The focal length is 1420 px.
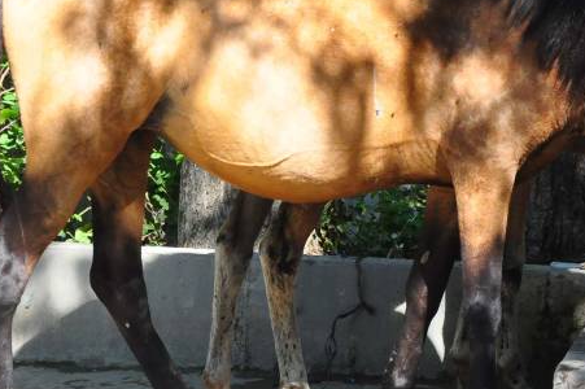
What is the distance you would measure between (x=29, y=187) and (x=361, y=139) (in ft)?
4.30

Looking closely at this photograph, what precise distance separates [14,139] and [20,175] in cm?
23

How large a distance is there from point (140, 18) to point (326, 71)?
2.45 feet

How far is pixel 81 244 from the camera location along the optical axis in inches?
302

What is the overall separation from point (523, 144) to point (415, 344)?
3.60 ft

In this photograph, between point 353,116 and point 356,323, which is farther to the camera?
point 356,323

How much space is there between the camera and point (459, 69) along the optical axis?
18.2 ft

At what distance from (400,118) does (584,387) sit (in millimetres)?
1325

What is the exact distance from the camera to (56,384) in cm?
711

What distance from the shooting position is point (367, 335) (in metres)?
7.28

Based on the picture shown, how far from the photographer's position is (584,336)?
5.53m

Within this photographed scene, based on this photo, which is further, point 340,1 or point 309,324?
point 309,324

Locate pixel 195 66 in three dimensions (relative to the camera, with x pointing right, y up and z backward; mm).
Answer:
(-378, 497, -5542)

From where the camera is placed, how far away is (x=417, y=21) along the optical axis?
561 centimetres

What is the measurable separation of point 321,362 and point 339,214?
1.06 meters

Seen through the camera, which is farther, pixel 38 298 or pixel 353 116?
pixel 38 298

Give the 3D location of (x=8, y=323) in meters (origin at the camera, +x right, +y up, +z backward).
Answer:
(-1.11, -0.51, -5.63)

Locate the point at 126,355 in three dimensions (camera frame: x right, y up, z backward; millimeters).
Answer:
(-866, -843, -7472)

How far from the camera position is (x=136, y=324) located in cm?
603

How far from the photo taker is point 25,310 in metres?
7.54

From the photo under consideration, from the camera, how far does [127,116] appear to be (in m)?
5.51
